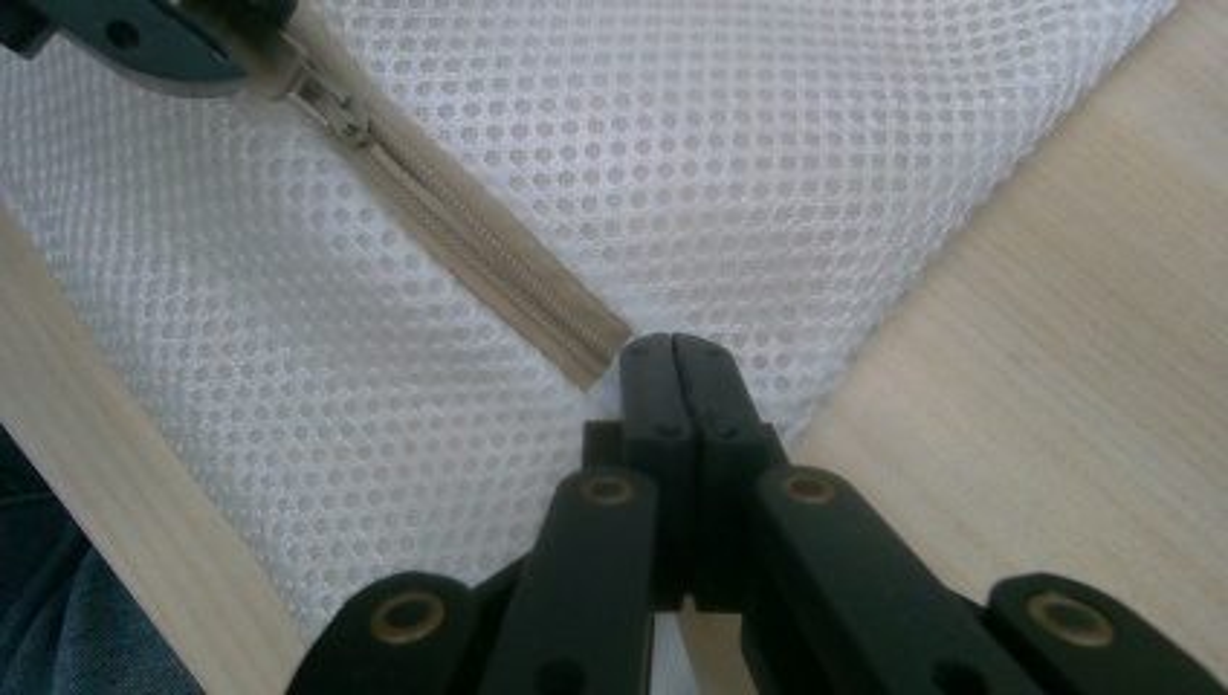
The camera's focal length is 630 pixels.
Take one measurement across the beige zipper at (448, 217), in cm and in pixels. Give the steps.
Physical size: about 6.9 cm
Opposite edges: (265, 34), (601, 370)
Size in the image = sqrt((601 - 265)^2 + (370 - 34)^2) = 475 px
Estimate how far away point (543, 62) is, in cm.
12.4
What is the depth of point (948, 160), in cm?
11.4
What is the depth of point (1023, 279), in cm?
11.4
